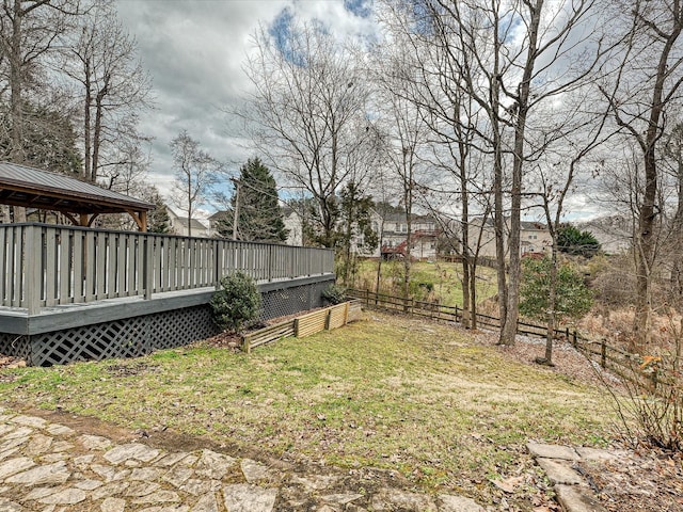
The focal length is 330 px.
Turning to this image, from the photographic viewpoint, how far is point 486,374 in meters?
6.47

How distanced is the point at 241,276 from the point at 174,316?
1.42 meters

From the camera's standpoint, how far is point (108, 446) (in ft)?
7.85

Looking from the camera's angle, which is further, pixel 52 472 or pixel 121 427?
pixel 121 427

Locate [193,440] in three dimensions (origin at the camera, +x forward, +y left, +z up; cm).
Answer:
(262, 117, -145)

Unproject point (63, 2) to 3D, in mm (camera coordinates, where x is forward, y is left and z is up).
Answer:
(9562, 8011, 7304)

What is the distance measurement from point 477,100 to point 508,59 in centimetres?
125

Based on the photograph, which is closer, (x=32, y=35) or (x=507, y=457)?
(x=507, y=457)

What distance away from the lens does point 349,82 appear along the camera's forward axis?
1415 cm

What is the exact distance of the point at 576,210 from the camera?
420 inches

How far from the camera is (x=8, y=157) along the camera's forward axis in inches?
392

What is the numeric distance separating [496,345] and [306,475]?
9.21 m

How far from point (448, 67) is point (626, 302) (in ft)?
36.4

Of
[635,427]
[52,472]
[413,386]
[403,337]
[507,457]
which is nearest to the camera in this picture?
[52,472]

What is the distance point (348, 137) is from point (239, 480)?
14.8 meters

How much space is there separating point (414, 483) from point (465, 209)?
38.5 feet

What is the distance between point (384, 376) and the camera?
5.24m

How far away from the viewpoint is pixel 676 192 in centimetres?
1037

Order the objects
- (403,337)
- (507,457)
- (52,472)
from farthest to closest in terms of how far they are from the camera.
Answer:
(403,337)
(507,457)
(52,472)

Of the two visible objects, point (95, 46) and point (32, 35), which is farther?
point (95, 46)

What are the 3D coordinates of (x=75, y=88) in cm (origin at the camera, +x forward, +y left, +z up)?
(1216, 975, 616)

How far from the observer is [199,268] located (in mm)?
5871

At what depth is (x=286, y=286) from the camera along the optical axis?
8859 mm
